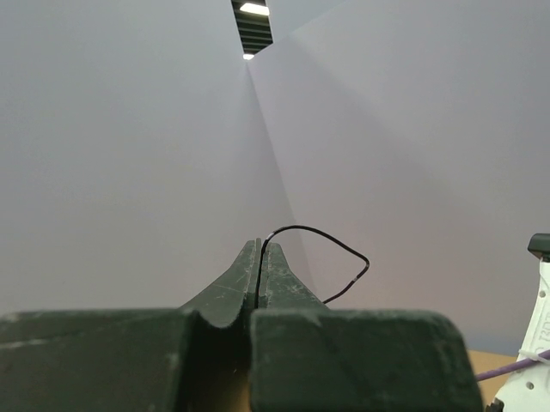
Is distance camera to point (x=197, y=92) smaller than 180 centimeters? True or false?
true
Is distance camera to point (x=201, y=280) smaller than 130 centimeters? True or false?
true
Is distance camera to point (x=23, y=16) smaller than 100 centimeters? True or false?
true
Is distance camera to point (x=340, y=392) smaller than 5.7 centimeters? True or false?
true
